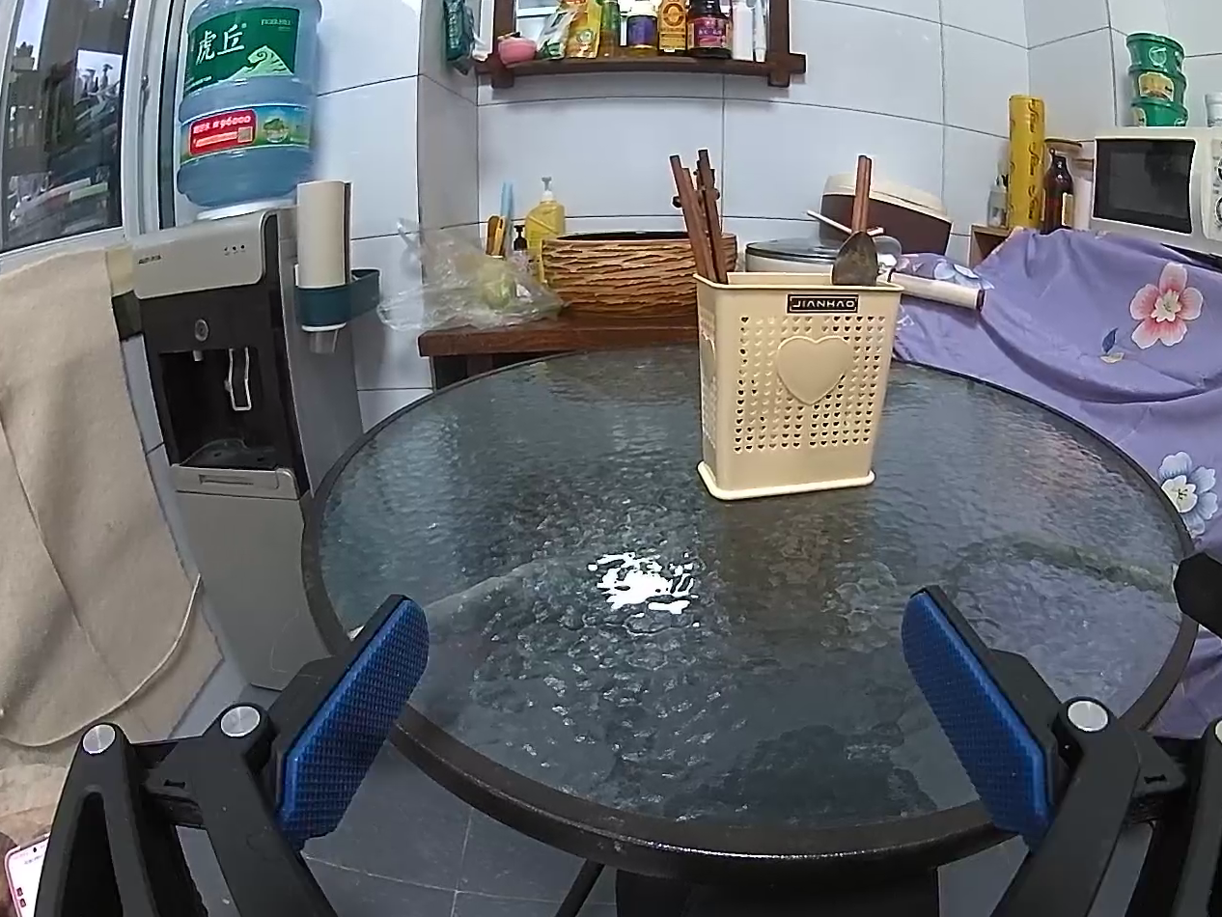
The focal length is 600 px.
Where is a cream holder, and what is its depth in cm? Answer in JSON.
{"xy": [797, 393], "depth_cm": 41.0}
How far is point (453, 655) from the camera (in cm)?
27.4
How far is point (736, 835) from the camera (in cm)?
17.8
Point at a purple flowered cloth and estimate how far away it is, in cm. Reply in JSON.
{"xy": [1152, 354], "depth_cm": 73.4}
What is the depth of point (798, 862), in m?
0.17
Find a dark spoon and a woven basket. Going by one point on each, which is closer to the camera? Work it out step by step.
Dark spoon: at (855, 258), depth ≈ 42.4 cm
Woven basket: at (617, 272), depth ≈ 100.3 cm
Depths: 42.4 < 100.3
Closer: dark spoon
